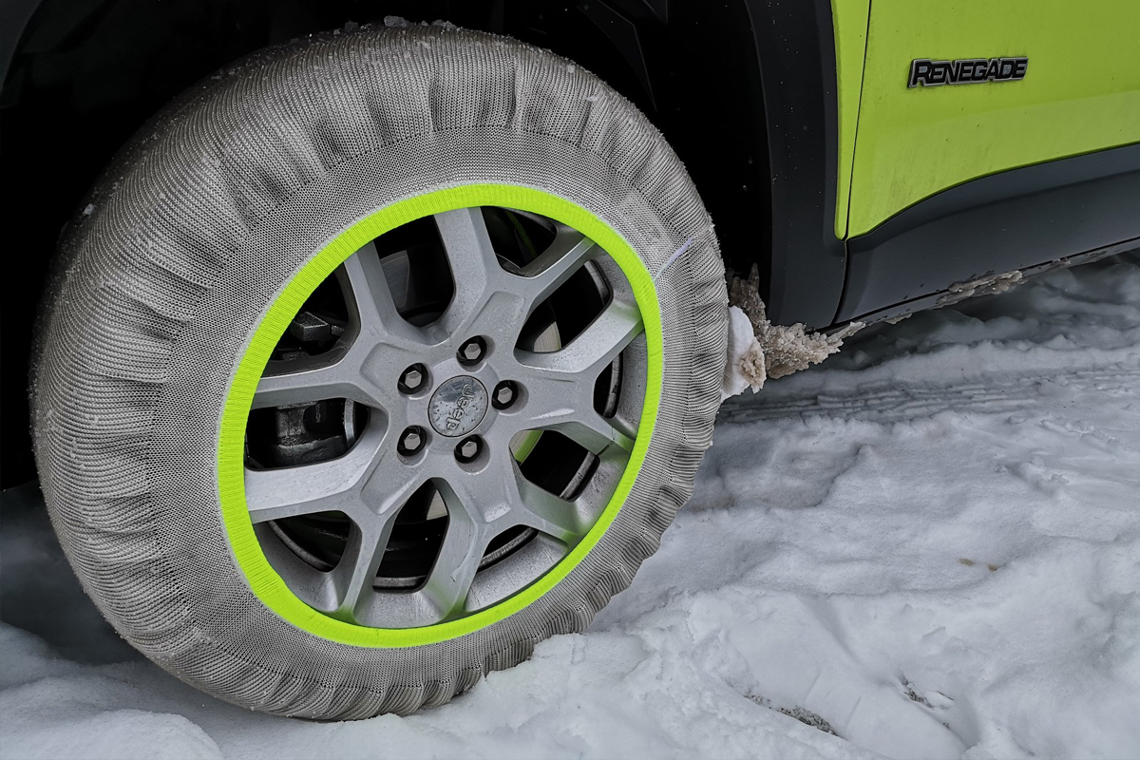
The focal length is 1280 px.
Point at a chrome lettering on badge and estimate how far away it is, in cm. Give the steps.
Pixel: (965, 70)
Endpoints: (911, 74), (1028, 66)
Apparent span = sqrt((1028 - 911)^2 + (74 - 66)^2) = 117 px
True span ≈ 13.0 cm
Distance = focal length * true span / apparent span = 1280 * 13.0 / 117 = 142.2 cm
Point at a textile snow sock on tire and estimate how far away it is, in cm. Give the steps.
Pixel: (374, 370)
Endpoints: (112, 620), (642, 119)
Apparent span = sqrt((642 - 112)^2 + (620 - 119)^2) = 729 px
True span ≈ 68.5 cm
Distance = focal length * true span / apparent span = 1280 * 68.5 / 729 = 120.3 cm
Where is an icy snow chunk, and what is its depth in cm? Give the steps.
Pixel: (777, 338)
Endpoints: (729, 302), (819, 363)
Apparent span = sqrt((819 - 729)^2 + (363 - 302)^2) = 109 px
True span ≈ 12.7 cm
Distance = focal length * true span / apparent span = 1280 * 12.7 / 109 = 149.1 cm
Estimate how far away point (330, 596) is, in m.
1.22
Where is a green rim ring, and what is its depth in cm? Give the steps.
Pixel: (279, 324)
Endpoints: (256, 594), (587, 211)
Apparent span = sqrt((587 - 256)^2 + (594 - 211)^2) = 506 px
True span ≈ 46.6 cm
Distance = focal length * true span / apparent span = 1280 * 46.6 / 506 = 117.9 cm
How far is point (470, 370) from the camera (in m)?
1.23
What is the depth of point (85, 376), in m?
1.09
